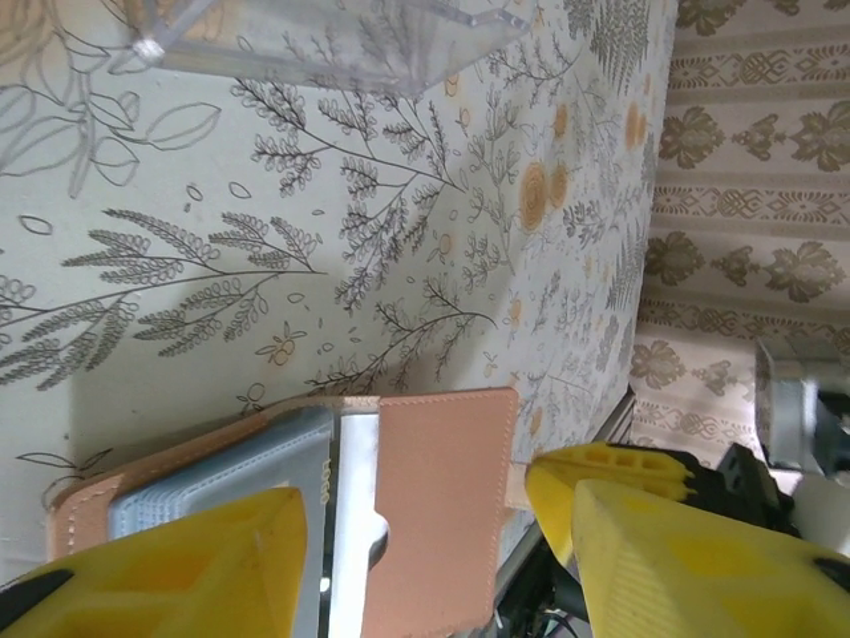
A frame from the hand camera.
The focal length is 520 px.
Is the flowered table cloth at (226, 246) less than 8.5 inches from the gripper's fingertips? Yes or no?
Yes
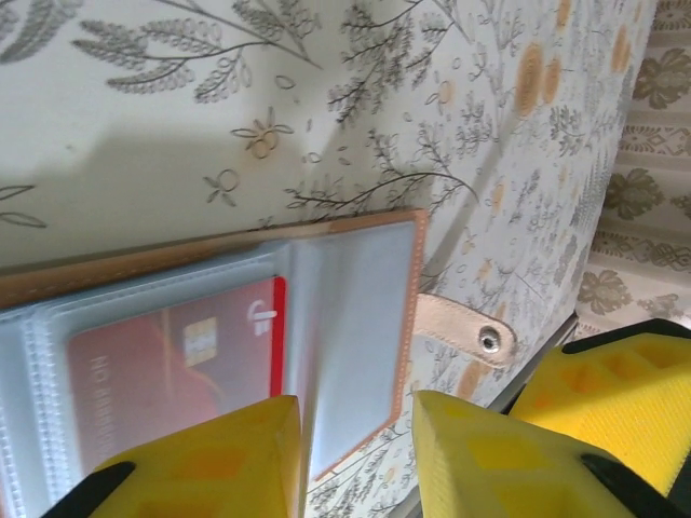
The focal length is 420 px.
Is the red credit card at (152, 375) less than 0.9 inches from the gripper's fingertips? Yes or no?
No
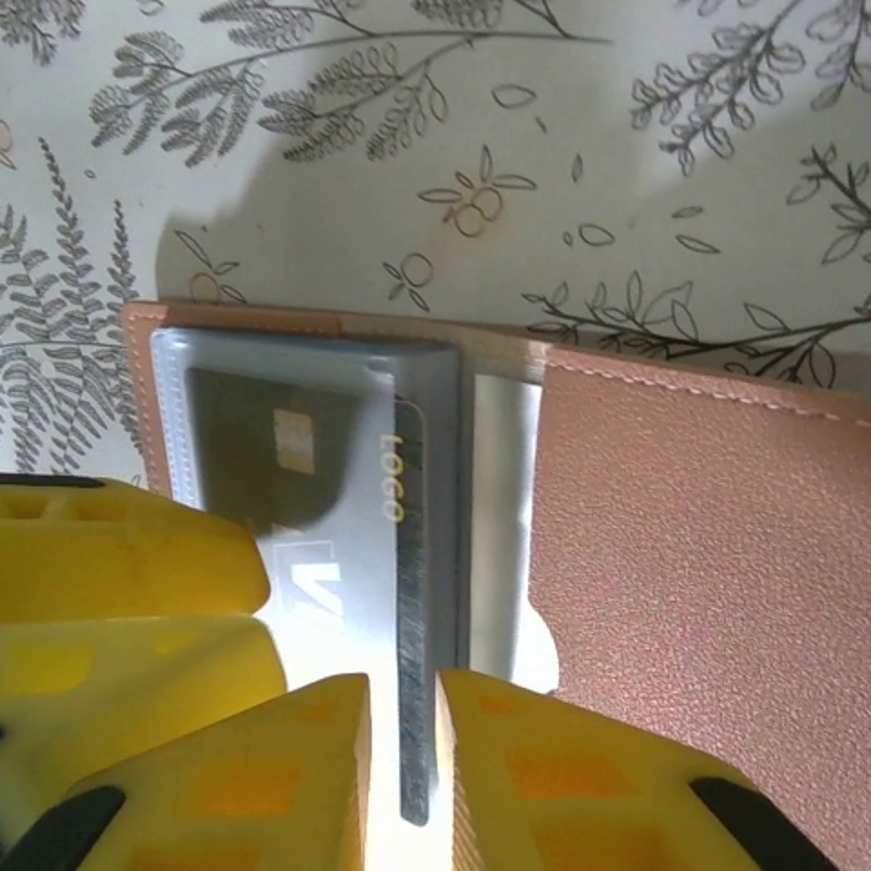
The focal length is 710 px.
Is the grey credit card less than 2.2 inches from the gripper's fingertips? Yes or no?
Yes
